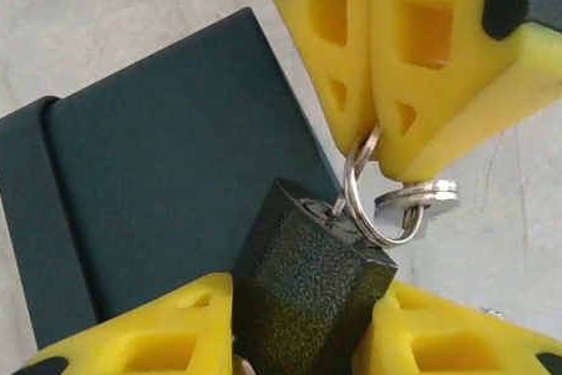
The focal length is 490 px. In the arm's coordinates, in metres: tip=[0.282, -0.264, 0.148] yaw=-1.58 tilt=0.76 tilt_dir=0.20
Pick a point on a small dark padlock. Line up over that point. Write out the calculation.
Small dark padlock: pixel (310, 287)
Spot straight below the gripper: (301, 305)
Error right in the picture ≈ 0.004 m
Error up in the picture ≈ 0.003 m
Picture right, in the arm's axes = (cos(yaw), sin(yaw)) = (cos(-1.58), sin(-1.58)) = (-0.009, -1.000)
Picture up, in the arm's axes = (-sin(yaw), cos(yaw)) = (1.000, -0.009)
Move = error right × picture right + error up × picture up = 0.004 × (-0.009, -1.000) + 0.003 × (1.000, -0.009) = (0.003, -0.004) m
Target = tip + move = (0.282, -0.264) + (0.003, -0.004) = (0.285, -0.268) m
Distance to move = √(0.003² + (-0.004)²) = 0.005 m
Already lined up (within 0.02 m)? 0.005 < 0.02, so yes
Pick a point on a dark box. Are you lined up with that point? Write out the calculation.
Dark box: pixel (156, 170)
Spot straight below the gripper: (301, 305)
Error right in the picture ≈ -0.035 m
Error up in the picture ≈ 0.029 m
Picture right, in the arm's axes = (cos(yaw), sin(yaw)) = (cos(-1.58), sin(-1.58)) = (-0.009, -1.000)
Picture up, in the arm's axes = (-sin(yaw), cos(yaw)) = (1.000, -0.009)
Move = error right × picture right + error up × picture up = -0.035 × (-0.009, -1.000) + 0.029 × (1.000, -0.009) = (0.029, 0.035) m
Target = tip + move = (0.282, -0.264) + (0.029, 0.035) = (0.311, -0.229) m
Distance to move = √(0.029² + 0.035²) = 0.045 m
Lined up (within 0.02 m)? 0.045 ≥ 0.02, so no
